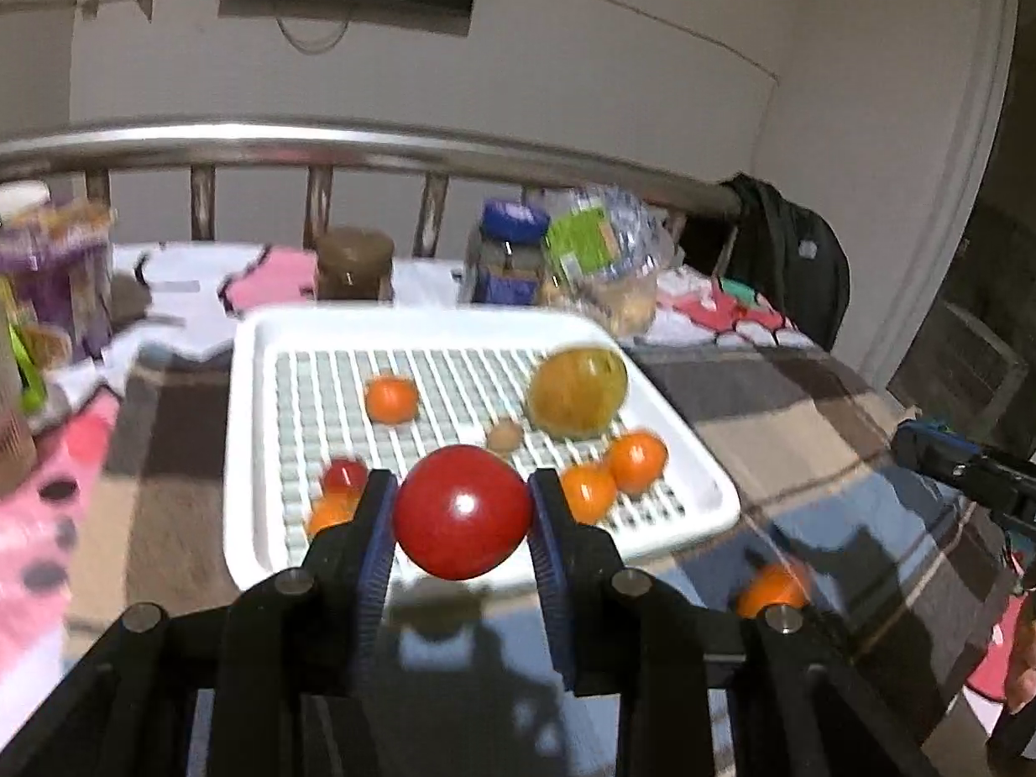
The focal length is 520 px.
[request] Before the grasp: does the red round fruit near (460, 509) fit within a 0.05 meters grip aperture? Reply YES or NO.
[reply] YES
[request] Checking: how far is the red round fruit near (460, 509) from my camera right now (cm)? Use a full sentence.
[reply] From where the picture was taken, the red round fruit near (460, 509) is about 10.0 centimeters away.
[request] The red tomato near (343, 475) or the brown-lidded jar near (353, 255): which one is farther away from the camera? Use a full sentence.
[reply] Of the red tomato near (343, 475) and the brown-lidded jar near (353, 255), the one with the larger depth is the brown-lidded jar.
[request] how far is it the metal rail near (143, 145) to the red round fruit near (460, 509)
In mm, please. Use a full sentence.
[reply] Taking depth into account, the metal rail near (143, 145) and the red round fruit near (460, 509) are 576 millimeters apart.
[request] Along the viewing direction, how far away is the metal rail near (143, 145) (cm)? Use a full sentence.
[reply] Along the camera's viewing axis, the metal rail near (143, 145) is 46.9 centimeters out.
